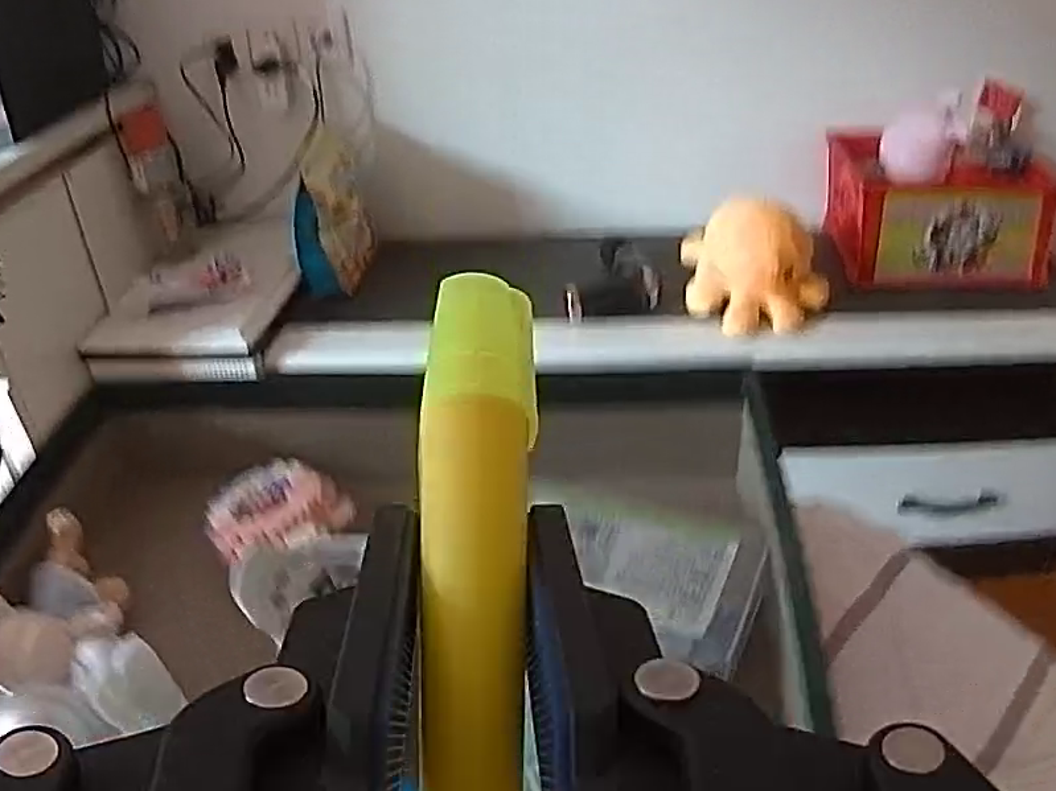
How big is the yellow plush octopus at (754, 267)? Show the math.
True size ~ 15.9 cm
Endpoints: (750, 200), (758, 325)
Size in the image = sqrt((758 - 750)**2 + (325 - 200)**2) = 125 px
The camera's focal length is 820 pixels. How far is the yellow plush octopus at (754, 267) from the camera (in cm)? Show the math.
Distance from the camera = focal length * true size / size in the image = 820 * 15.9 / 125 = 104.3 cm
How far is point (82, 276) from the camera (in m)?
1.126
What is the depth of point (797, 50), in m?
1.093
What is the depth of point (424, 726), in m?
0.096
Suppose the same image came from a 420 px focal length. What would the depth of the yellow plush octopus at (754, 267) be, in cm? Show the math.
Distance from the camera = focal length * true size / size in the image = 420 * 15.9 / 125 = 53.4 cm
